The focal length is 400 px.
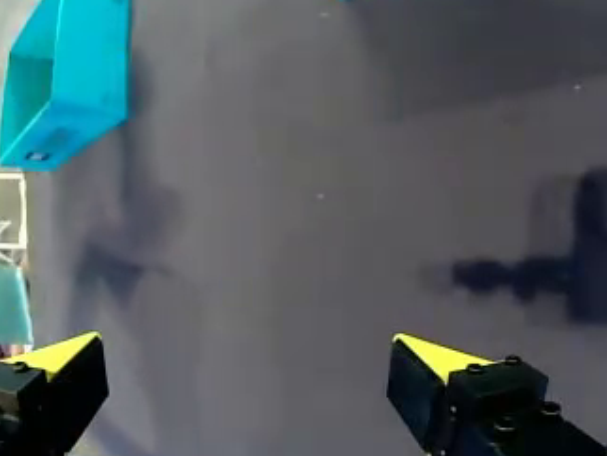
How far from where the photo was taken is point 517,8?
0.27 m

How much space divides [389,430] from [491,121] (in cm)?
29.3

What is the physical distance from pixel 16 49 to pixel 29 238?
1.660ft

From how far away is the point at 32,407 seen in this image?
6.6cm

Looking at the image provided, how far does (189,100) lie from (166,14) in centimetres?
17.8

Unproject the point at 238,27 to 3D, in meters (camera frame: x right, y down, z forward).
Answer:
(-0.076, -0.250, 0.445)

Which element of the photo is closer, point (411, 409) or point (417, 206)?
point (411, 409)

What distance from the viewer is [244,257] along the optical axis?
0.44 meters

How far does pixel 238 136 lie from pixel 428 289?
0.887ft

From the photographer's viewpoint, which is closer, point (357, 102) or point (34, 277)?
point (357, 102)

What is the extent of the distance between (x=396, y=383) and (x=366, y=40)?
0.33 m

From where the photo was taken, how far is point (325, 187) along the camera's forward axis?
0.39m

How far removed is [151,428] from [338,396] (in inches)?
14.67

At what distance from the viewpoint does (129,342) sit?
587 mm

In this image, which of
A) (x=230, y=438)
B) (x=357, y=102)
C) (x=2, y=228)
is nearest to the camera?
(x=357, y=102)

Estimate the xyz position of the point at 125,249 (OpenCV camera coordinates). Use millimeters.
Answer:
(-281, 38, 585)

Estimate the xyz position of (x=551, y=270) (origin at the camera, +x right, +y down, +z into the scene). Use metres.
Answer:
(0.197, 0.037, 0.269)

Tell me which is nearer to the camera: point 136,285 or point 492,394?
point 492,394

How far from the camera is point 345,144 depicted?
1.215ft

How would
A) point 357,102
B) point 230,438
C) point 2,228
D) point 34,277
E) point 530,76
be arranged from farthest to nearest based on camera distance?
1. point 2,228
2. point 34,277
3. point 230,438
4. point 357,102
5. point 530,76

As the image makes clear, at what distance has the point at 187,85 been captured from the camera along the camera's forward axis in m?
0.50

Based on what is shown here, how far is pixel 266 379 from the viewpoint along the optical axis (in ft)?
1.40

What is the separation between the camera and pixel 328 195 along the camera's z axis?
38.2cm
